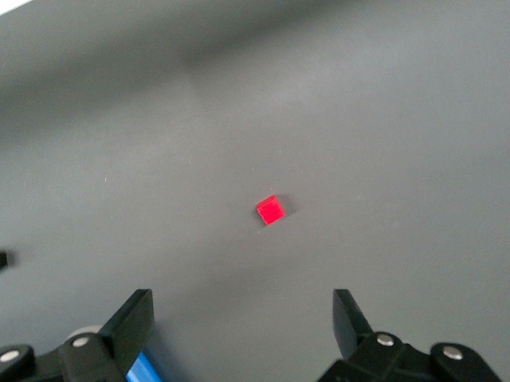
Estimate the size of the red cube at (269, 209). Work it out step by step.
Physical span: about 4.4 cm
Edges: (264, 199), (277, 221)
Span in the image = sqrt((277 - 264)^2 + (221 - 199)^2) = 26 px
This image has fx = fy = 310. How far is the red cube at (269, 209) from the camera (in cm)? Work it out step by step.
Distance from the camera = focal length * physical span / span in the image = 310 * 4.4 / 26 = 52.5 cm
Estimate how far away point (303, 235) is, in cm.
57.4
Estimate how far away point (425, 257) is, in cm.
58.2
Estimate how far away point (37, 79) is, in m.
0.522
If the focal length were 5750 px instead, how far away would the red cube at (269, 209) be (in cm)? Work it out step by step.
Distance from the camera = focal length * physical span / span in the image = 5750 * 4.4 / 26 = 973.1 cm
